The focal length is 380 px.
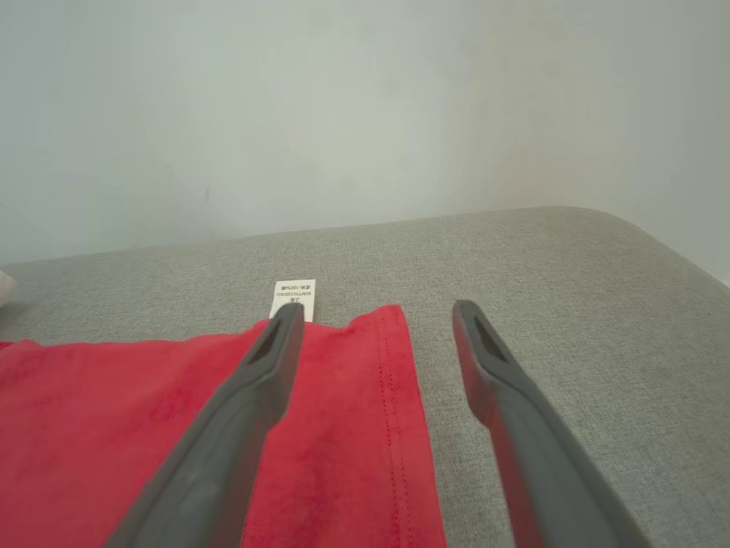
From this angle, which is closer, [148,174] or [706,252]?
[148,174]

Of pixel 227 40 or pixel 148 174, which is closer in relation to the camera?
pixel 227 40

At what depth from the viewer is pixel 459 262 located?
0.292 meters

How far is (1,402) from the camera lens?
0.192 metres

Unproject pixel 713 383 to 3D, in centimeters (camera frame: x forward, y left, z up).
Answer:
(18.0, -18.9, -5.9)

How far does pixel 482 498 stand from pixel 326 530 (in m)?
0.062

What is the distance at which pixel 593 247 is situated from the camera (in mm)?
309

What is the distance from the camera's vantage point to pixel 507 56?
1.437 feet

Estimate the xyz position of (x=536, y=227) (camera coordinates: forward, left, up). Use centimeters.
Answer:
(34.8, -16.4, 4.5)

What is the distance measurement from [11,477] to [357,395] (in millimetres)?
154

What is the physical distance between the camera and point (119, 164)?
479 mm

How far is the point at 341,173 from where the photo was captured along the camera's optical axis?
1.633 ft

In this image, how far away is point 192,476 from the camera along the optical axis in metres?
0.060

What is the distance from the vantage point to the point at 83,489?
15.3 cm

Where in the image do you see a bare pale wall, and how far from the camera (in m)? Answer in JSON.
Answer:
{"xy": [391, 114], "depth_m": 0.465}

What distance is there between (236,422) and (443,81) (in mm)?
472

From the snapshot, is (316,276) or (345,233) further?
(345,233)

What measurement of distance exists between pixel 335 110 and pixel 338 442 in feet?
1.330
